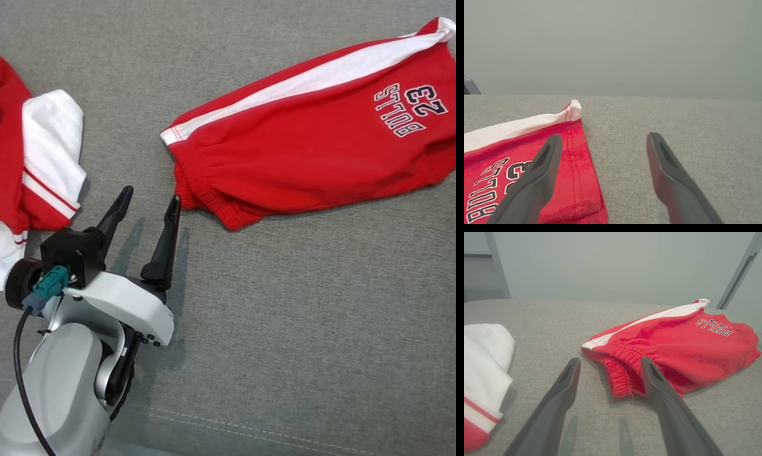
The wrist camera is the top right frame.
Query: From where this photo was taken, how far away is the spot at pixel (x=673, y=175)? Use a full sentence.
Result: The scene depth at the spot at pixel (x=673, y=175) is 3.2 inches.
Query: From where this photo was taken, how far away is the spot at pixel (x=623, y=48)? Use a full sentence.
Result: The scene depth at the spot at pixel (x=623, y=48) is 20.5 inches.
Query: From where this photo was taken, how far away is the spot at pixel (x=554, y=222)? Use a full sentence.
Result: The scene depth at the spot at pixel (x=554, y=222) is 5.7 inches.
